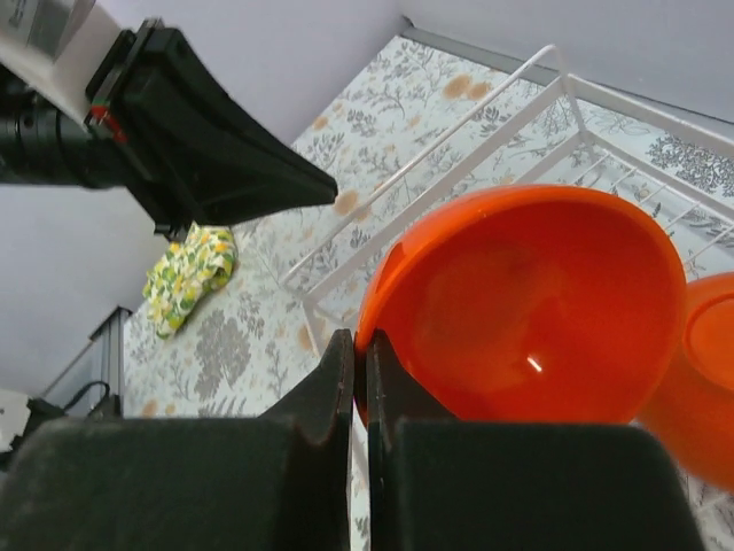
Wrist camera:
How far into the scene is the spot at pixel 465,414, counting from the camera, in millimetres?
176 mm.
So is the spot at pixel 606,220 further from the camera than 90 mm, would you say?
Yep.
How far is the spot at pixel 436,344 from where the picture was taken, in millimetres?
181 mm.
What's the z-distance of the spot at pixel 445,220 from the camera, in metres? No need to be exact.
0.12 m.
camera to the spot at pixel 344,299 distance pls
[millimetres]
503 mm.
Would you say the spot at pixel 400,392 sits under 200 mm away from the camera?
Yep.
